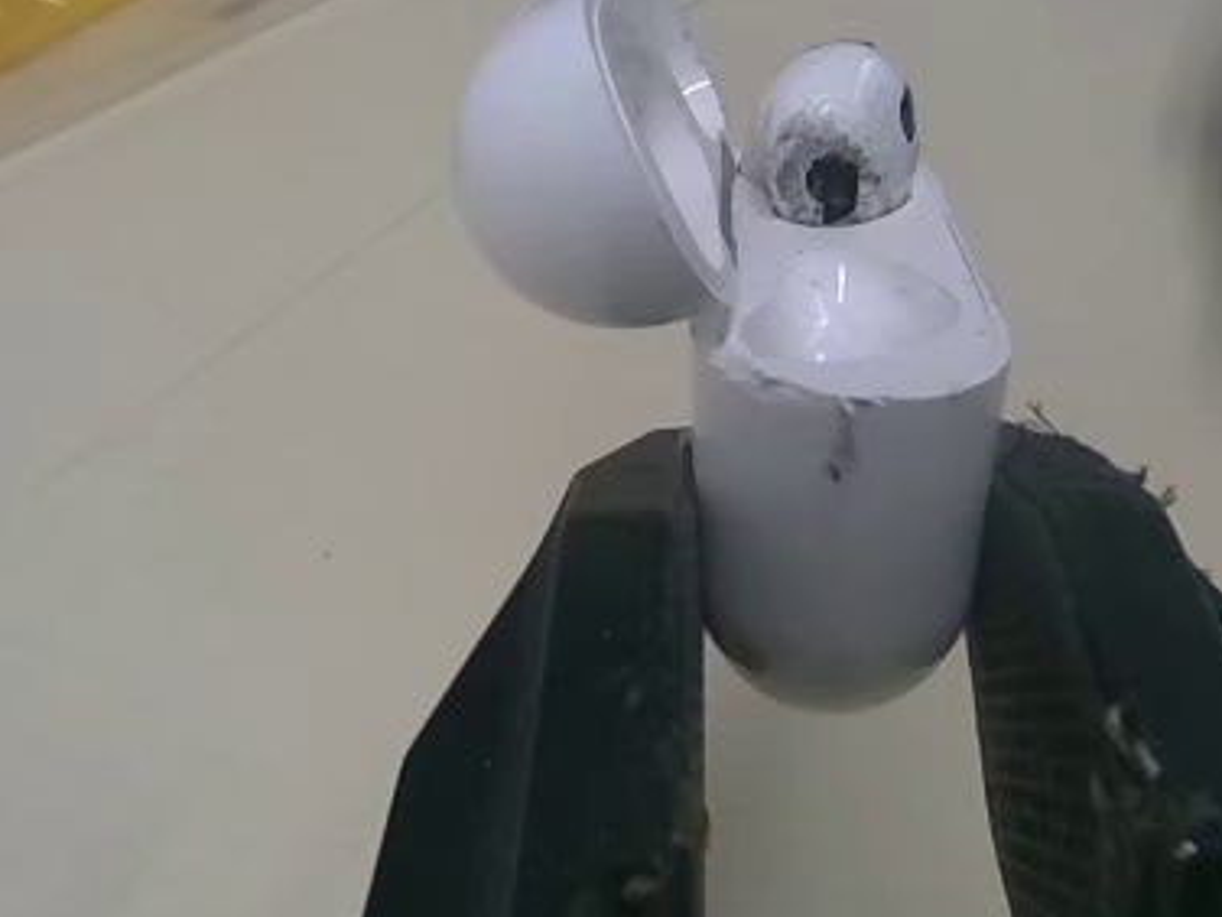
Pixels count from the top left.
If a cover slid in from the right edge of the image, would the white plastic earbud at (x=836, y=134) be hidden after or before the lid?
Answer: before
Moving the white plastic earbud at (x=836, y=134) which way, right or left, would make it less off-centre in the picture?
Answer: left
